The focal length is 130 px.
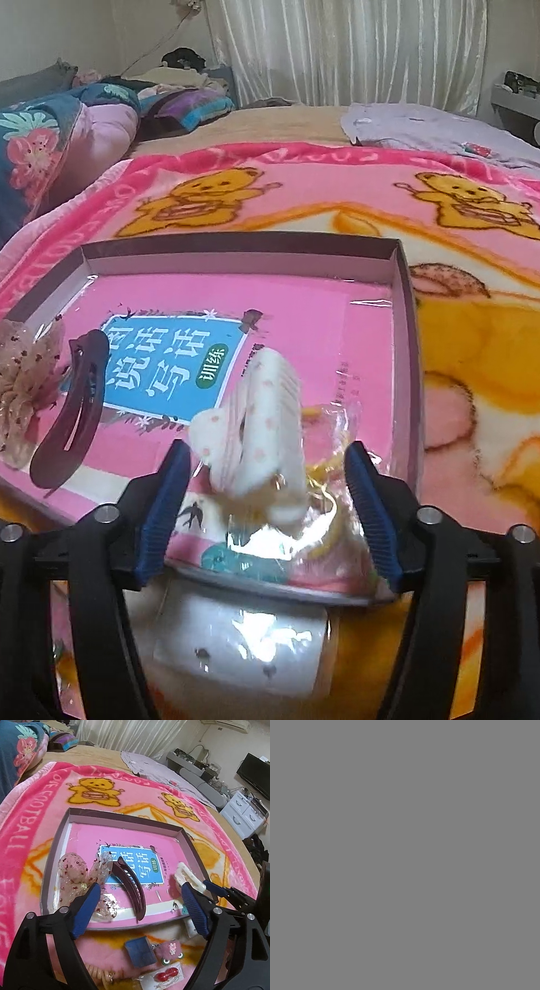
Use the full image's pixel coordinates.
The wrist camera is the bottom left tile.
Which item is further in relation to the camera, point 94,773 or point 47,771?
point 94,773

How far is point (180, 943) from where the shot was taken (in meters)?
0.173

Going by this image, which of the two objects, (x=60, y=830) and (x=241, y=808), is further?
(x=241, y=808)

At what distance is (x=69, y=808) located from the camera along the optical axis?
9.20 inches

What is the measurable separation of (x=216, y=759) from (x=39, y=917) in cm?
283.5

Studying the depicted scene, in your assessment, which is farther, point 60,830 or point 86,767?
point 86,767

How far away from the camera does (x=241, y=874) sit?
0.407 m

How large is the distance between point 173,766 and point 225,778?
1226 mm

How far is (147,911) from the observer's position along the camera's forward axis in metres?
0.196

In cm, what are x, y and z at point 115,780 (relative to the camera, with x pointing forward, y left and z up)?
(47.0, 8.4, 31.0)

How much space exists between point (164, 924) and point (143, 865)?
0.391ft

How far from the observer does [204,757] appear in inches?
70.64

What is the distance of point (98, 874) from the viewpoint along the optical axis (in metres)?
0.176

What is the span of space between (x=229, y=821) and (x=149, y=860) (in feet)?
5.403

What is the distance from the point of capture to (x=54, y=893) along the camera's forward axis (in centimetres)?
15.8

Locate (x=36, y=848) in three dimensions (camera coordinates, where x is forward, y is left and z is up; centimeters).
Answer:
(19.1, 18.7, 1.2)

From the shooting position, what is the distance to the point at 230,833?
660 millimetres
